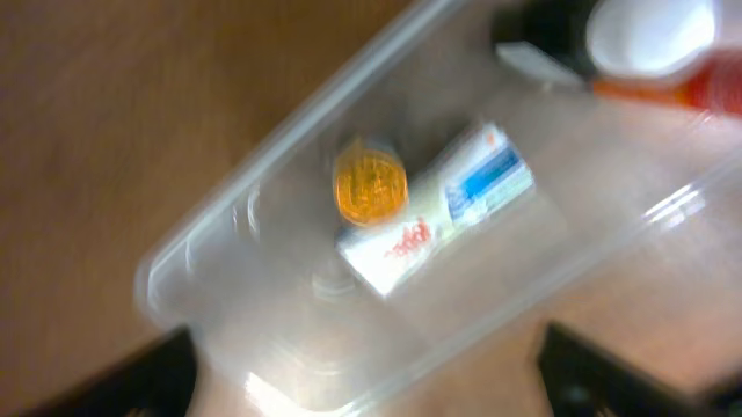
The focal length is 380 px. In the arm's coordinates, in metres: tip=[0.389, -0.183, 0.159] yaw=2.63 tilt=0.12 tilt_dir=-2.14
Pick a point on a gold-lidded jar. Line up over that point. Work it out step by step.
Gold-lidded jar: pixel (369, 181)
Going straight down, the gripper lands at: (369, 199)
Offset right in the picture ≈ 0.000 m
Offset up in the picture ≈ 0.010 m
Picture right, in the arm's axes = (cos(yaw), sin(yaw)) = (cos(2.63), sin(2.63)) = (-0.872, 0.490)
Picture up, in the arm's axes = (-sin(yaw), cos(yaw)) = (-0.490, -0.872)
Move = offset right · picture right + offset up · picture up = 0.000 · (-0.872, 0.490) + 0.010 · (-0.490, -0.872) = (-0.005, -0.009) m
New position = tip + move = (0.389, -0.183) + (-0.005, -0.009) = (0.384, -0.192) m
Length of the move = √((-0.005)² + (-0.009)²) = 0.010 m
Lined up to begin with (within 0.02 m)? 0.010 < 0.02, so yes
